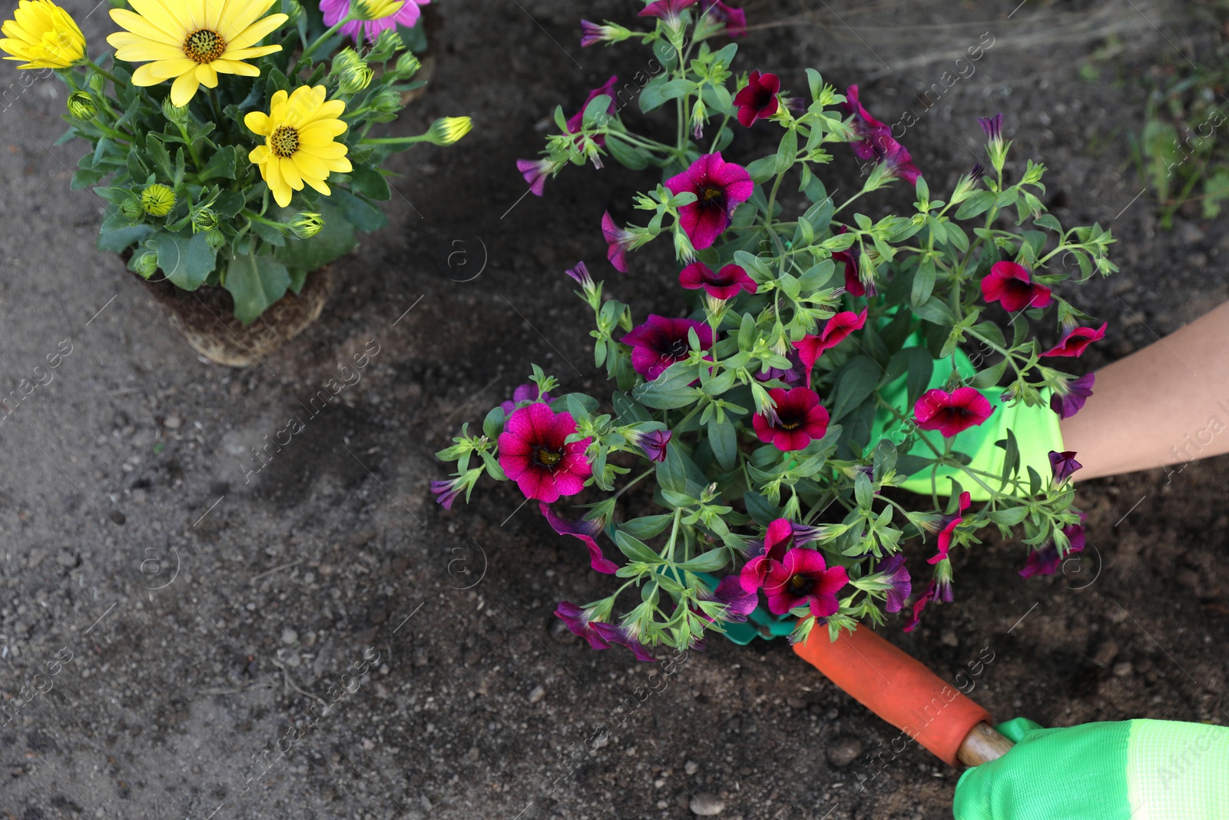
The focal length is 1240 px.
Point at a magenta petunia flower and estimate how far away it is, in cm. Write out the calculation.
Location: (544, 453)
Edge pixels: (514, 411), (571, 494)
Apparent size = √((571 - 514)² + (494 - 411)²) = 101 px
True size ≈ 4.8 cm
Distance from the camera = focal length · true size / apparent size = 1240 · 4.8 / 101 = 58.9 cm
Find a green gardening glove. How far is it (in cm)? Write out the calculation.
Location: (974, 439)
Edge pixels: (878, 417), (1062, 450)
Apparent size = √((1062 - 878)² + (450 - 417)²) = 187 px
True size ≈ 11.4 cm
Distance from the camera = focal length · true size / apparent size = 1240 · 11.4 / 187 = 75.6 cm
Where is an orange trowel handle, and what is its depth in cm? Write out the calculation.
Location: (905, 694)
Edge pixels: (811, 635), (1001, 755)
Apparent size = √((1001 - 811)² + (755 - 635)²) = 225 px
True size ≈ 13.0 cm
Distance from the camera = focal length · true size / apparent size = 1240 · 13.0 / 225 = 71.6 cm
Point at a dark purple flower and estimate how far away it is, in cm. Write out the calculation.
Location: (664, 343)
Edge pixels: (632, 354), (710, 327)
Apparent size = √((710 - 632)² + (354 - 327)²) = 83 px
True size ≈ 4.2 cm
Distance from the camera = focal length · true size / apparent size = 1240 · 4.2 / 83 = 62.7 cm
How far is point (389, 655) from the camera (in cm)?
77.2
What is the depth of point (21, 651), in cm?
77.0
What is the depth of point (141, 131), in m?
0.66
